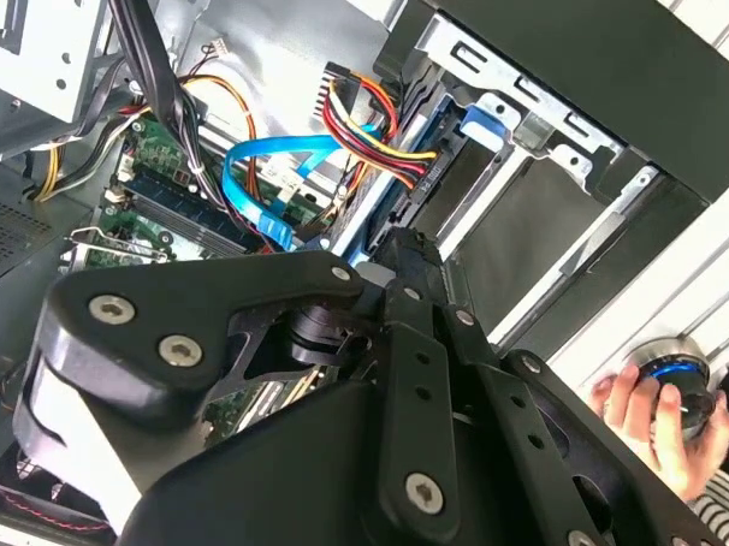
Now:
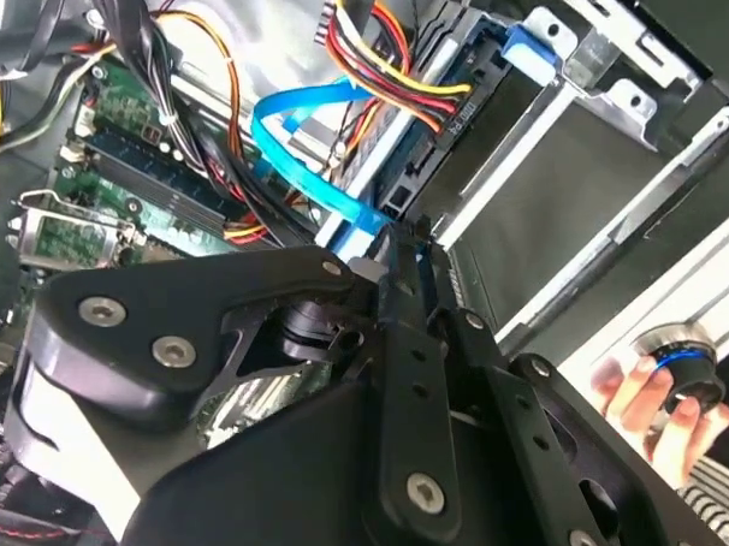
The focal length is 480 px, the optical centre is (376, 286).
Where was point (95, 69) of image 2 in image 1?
[135, 124]
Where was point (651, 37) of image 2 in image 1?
[576, 116]
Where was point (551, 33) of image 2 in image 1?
[499, 111]
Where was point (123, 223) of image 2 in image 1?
[157, 253]
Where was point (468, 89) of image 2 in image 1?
[434, 156]
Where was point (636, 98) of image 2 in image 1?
[575, 158]
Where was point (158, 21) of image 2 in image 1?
[187, 86]
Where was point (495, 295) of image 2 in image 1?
[480, 314]
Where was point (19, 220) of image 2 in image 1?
[70, 253]
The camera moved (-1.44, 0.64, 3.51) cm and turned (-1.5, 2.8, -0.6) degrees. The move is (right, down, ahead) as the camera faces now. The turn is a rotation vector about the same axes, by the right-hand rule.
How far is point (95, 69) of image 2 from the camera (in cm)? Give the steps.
Same point in image 1: (135, 124)
Lens distortion: small
With the camera's turn undone = (135, 124) rotated by (1.5, -2.8, 0.6) degrees = (104, 103)
Shift in y = 103 − 69 = 34 px
Pixels from centre = 103 − 286 = -183 px
Depth = (focal length × move down − pixels from centre × move ahead) ÷ shift = (480 × 0.64 − (-183) × 3.51) ÷ 34 = (307.2 − (-642.33)) ÷ 34 = 949.53 ÷ 34 = 27.9 cm
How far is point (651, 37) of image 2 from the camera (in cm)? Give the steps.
Same point in image 1: (576, 116)
Lens distortion: small
With the camera's turn undone = (576, 116) rotated by (1.5, -2.8, 0.6) degrees = (553, 107)
Shift in x = 553 − 651 = -98 px
Pixels from centre = 553 − 376 = 177 px
Depth = (focal length × move right − pixels from centre × move ahead) ÷ shift = (480 × (-1.44) − 177 × 3.51) ÷ (-98) = (-691.2 − 621.27) ÷ (-98) = -1312.47 ÷ (-98) = 13.4 cm
